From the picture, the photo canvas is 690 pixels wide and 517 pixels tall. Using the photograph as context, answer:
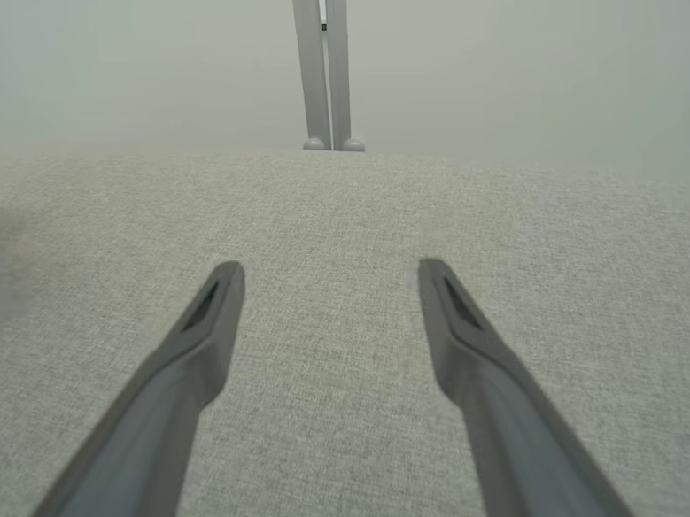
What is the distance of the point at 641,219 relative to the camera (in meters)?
0.283

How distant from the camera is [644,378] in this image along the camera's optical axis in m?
0.190

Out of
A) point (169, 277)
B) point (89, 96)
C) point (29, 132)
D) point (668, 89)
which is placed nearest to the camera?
point (169, 277)

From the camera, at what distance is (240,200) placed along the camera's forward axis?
1.041 ft

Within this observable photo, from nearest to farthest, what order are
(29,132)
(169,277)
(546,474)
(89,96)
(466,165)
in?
(546,474) → (169,277) → (466,165) → (89,96) → (29,132)

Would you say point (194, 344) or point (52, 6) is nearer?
point (194, 344)

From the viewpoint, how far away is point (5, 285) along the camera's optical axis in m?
0.252

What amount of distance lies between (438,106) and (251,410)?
59.9cm

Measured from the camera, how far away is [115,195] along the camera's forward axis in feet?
1.100

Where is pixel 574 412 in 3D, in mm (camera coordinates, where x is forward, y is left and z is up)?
(179, -90, -61)

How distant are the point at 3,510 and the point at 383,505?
5.62 inches

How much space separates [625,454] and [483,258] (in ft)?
0.379

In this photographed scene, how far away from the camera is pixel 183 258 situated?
0.857 feet

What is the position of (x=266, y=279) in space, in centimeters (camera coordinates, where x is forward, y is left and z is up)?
(24.3, 4.4, -1.2)

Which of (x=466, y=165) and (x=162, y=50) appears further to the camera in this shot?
(x=162, y=50)

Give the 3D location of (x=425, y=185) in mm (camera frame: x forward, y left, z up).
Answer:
(332, -60, 55)

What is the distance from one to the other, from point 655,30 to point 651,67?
4.8cm

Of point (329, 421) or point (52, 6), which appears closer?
point (329, 421)

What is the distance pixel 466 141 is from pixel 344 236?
49.5 centimetres

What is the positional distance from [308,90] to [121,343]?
57.8 centimetres

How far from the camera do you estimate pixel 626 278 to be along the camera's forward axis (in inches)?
9.37

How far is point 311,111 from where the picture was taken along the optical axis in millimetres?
714

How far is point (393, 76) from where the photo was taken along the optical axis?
0.654 m
